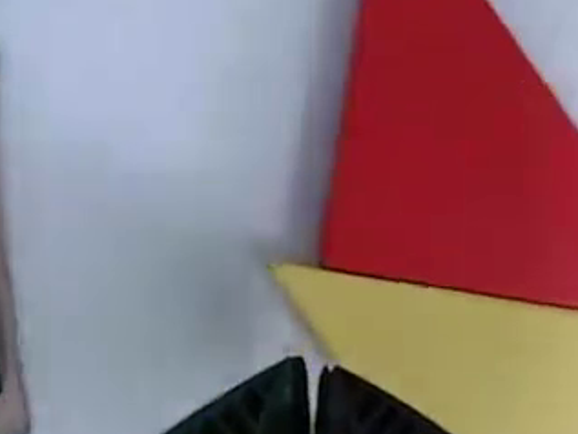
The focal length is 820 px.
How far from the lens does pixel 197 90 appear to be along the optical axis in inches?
6.64

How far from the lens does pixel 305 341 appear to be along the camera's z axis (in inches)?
6.64

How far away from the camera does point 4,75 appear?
16.7 centimetres

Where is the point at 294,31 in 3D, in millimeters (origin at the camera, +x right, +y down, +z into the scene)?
(1, -37, 169)

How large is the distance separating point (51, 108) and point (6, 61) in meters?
0.012

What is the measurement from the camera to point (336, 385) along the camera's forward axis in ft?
0.415

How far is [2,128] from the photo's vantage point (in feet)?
0.549

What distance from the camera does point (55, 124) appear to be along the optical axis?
16.8cm

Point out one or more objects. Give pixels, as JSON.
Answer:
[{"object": "red triangle", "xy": [467, 159]}]

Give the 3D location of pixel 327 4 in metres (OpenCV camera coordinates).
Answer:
(0.008, -0.042, 0.170)

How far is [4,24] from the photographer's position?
0.549 feet

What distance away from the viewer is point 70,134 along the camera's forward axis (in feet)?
0.550
